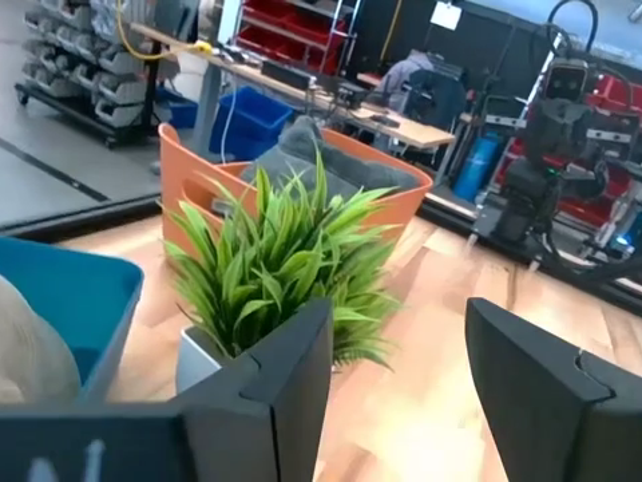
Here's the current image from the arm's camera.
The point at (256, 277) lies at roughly 8.1 in from the camera.
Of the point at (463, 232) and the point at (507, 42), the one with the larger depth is the point at (507, 42).
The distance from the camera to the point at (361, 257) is 8.2 in.
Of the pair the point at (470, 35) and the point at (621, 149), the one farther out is the point at (470, 35).
